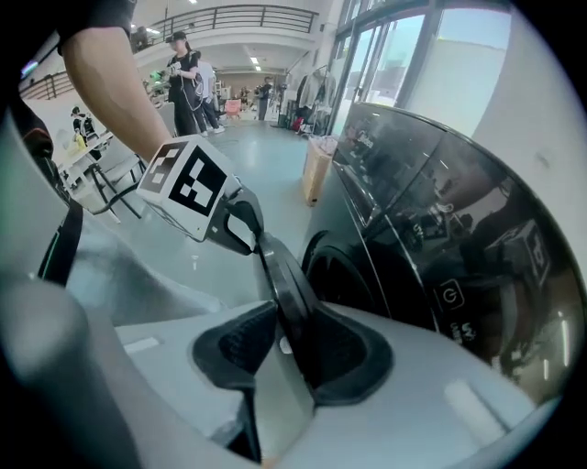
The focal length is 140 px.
Camera-to-point (411, 223) range (inches)? Number only. Answer: 3.8
Pick the farther one: point (207, 267) or point (411, 252). Answer: point (207, 267)
Looking at this photo, what's the depth of point (235, 136) (inches)? Number only. Answer: 89.8
What's the z-distance of point (182, 140) from the camera (inches)? Number only. Answer: 3.7
Is it point (238, 283) or point (349, 197) that's farther from the camera? Answer: point (238, 283)
Give an estimate of the distance between point (207, 267) and point (235, 136). (Unit: inches) Number only. Answer: 106.5
Work out how far point (182, 140) is from point (238, 283). (Unit: inches) Number only. Answer: 31.8
What's the spatial distance between point (349, 197) and point (411, 223) (inches)? Number only. Answer: 4.6
